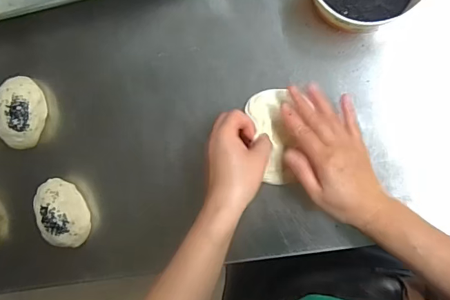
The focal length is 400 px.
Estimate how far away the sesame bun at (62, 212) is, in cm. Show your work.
Opposite edges: (61, 178), (61, 247)
True size ≈ 9.1 cm
Apparent size = 247 − 178 = 69 px
Distance = focal length × true size / apparent size = 400 × 9.1 / 69 = 52.8 cm
